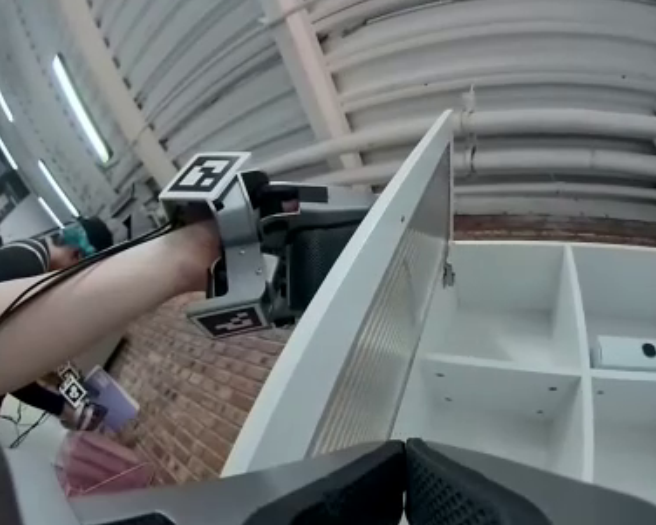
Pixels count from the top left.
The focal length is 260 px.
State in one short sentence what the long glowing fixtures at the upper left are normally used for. They are normally used to light up a room.
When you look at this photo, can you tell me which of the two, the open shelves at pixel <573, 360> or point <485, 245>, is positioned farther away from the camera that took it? Point <485, 245>.
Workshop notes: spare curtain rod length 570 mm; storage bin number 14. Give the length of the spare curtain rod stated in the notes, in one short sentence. The spare curtain rod is 570 mm long.
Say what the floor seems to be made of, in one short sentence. The floor seems to be made of reddish-brown bricks.
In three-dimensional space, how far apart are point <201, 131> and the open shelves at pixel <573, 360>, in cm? Around 296.1 centimetres.
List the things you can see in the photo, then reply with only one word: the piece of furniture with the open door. Cabinet
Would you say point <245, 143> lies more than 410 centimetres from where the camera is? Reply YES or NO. NO.
